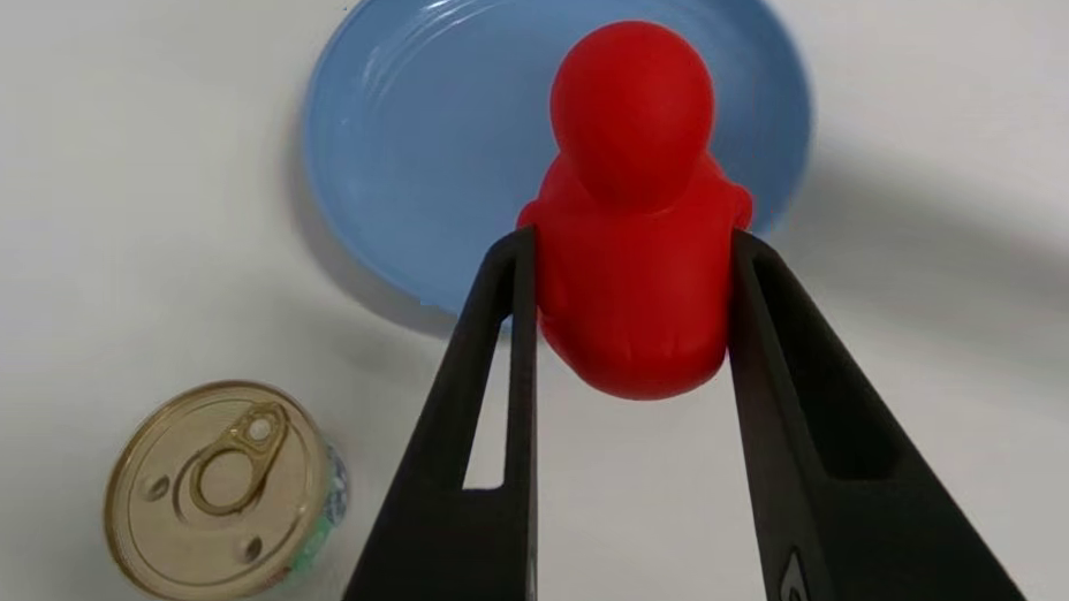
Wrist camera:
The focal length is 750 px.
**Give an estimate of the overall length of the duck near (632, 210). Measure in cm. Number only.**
5.3

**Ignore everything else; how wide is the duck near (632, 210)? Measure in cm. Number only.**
3.3

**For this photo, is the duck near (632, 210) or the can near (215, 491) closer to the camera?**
duck

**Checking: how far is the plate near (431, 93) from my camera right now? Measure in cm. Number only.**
32.3

